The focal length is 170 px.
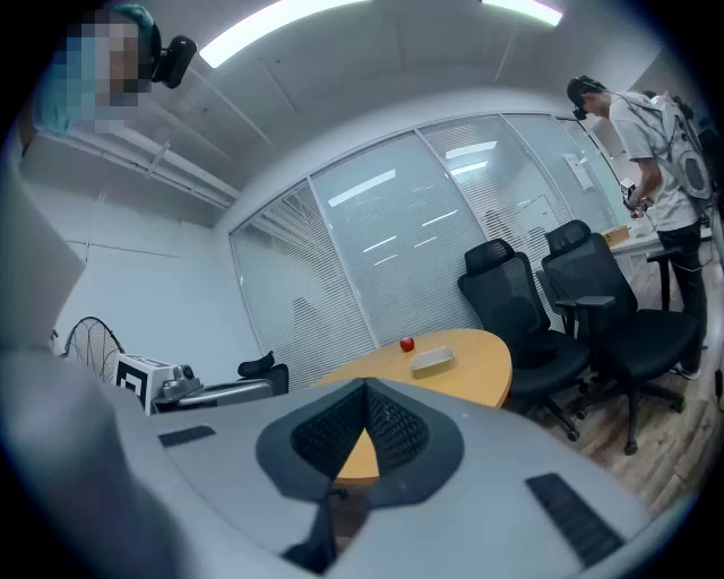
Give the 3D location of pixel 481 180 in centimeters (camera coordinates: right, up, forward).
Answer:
(100.5, 94.8, 113.9)

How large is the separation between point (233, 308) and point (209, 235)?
109.5cm

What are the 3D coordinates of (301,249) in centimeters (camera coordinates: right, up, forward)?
(-56.4, 37.9, 147.5)

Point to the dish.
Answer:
[432, 360]

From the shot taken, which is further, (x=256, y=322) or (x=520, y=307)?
(x=256, y=322)

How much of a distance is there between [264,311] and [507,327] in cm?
205.0

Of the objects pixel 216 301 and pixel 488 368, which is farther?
pixel 216 301

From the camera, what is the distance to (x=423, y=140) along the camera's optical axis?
1243 mm

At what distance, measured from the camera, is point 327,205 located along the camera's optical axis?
56.51 inches

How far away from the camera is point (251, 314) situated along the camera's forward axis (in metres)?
1.601

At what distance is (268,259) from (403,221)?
131.5 centimetres

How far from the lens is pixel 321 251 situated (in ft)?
4.687

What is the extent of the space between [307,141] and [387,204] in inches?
50.68

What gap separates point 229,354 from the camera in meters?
1.424

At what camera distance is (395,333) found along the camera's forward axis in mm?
1296

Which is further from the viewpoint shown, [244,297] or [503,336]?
[244,297]

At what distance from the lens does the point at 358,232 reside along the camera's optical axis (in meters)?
1.372

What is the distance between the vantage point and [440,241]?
4.031 feet
